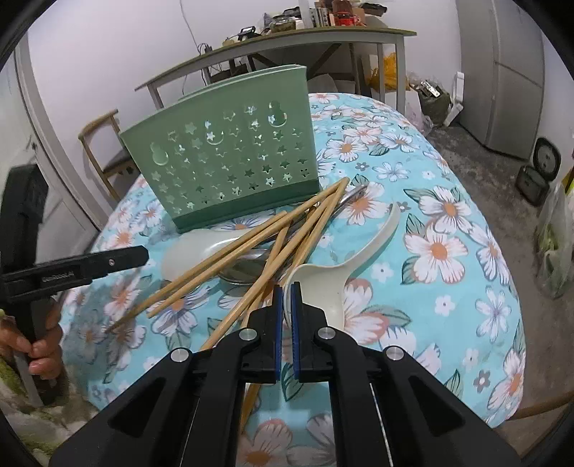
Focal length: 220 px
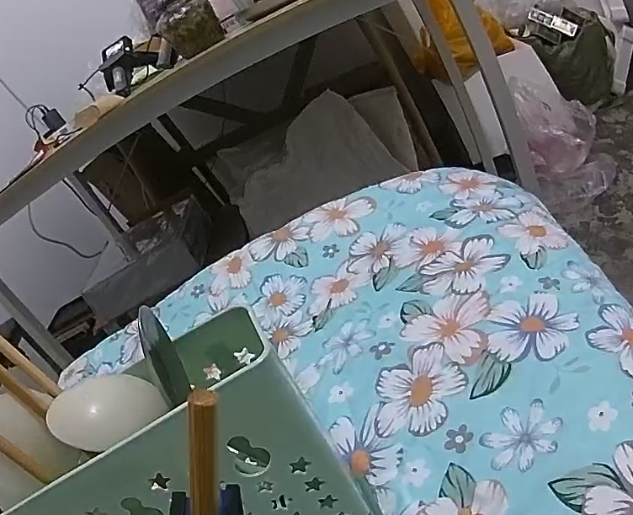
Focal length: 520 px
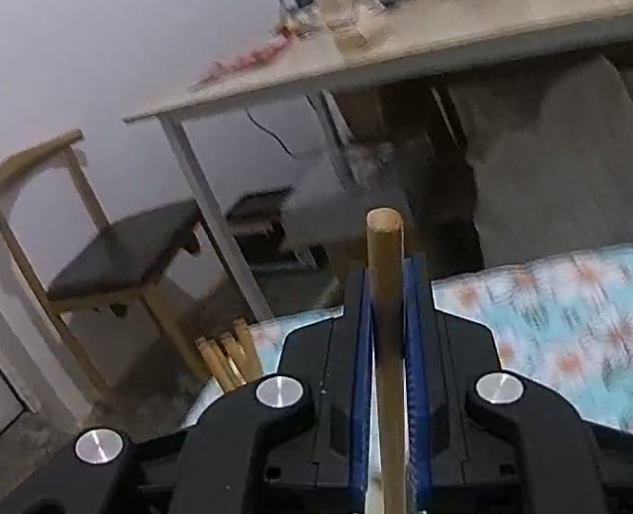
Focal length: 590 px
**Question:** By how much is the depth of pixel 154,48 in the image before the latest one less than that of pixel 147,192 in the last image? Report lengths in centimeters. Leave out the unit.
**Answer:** 50.0

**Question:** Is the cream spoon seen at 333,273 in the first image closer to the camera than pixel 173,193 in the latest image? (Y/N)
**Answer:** Y

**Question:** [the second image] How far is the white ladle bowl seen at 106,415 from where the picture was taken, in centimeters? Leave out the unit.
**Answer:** 20.8

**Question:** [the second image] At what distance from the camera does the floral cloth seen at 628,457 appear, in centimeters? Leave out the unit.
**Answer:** 22.4

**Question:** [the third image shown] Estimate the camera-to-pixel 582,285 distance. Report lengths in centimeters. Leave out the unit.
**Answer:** 53.4

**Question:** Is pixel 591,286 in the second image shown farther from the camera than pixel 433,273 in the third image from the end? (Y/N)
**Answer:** Y

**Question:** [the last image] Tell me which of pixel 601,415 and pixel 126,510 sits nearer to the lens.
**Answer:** pixel 126,510

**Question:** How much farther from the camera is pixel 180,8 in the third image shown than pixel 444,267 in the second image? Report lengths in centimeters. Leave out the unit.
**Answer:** 144.6

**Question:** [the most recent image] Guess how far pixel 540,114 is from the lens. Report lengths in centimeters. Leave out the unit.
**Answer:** 125.1

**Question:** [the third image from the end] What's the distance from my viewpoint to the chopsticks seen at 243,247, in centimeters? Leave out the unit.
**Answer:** 20.1

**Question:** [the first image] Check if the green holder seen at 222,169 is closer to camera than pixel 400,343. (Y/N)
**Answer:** N

